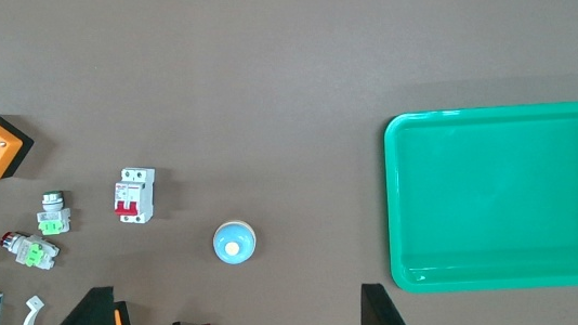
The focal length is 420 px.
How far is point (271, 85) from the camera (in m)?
0.63
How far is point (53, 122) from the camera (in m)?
0.65
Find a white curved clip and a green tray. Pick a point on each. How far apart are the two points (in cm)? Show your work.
White curved clip: pixel (36, 303), depth ~ 65.4 cm
Green tray: pixel (499, 190), depth ~ 62.3 cm
Offset across the image ~ 73.5 cm
Depth offset = 65.4 - 62.3 = 3.1 cm
Distance = sqrt(offset across the image**2 + depth offset**2) = sqrt(73.5**2 + 3.1**2) = 73.6 cm
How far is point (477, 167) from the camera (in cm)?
62.3
